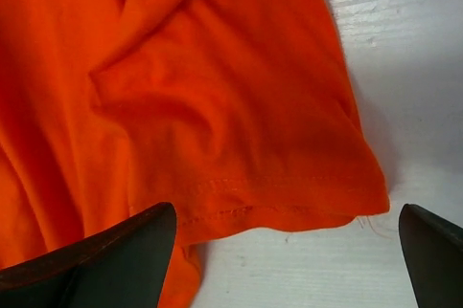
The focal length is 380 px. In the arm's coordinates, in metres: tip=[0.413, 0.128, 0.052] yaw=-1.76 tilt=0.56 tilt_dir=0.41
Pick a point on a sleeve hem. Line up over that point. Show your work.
Sleeve hem: at (271, 198)
Spot straight below the gripper: (304, 170)
Offset right in the picture ~ -0.017 m
Offset up in the picture ~ -0.018 m
Picture right, in the arm's axes = (cos(yaw), sin(yaw)) = (cos(-1.76), sin(-1.76)) = (-0.188, -0.982)
Picture up, in the arm's axes = (-sin(yaw), cos(yaw)) = (0.982, -0.188)
Move = offset right * picture right + offset up * picture up = -0.017 * (-0.188, -0.982) + (-0.018) * (0.982, -0.188) = (-0.014, 0.020) m
Goal = tip + move = (0.413, 0.128) + (-0.014, 0.020) = (0.399, 0.148) m
Distance to move = sqrt((-0.014)**2 + 0.020**2) = 0.024 m
Lined up before the move (within 0.02 m)? 0.024 >= 0.02, so no
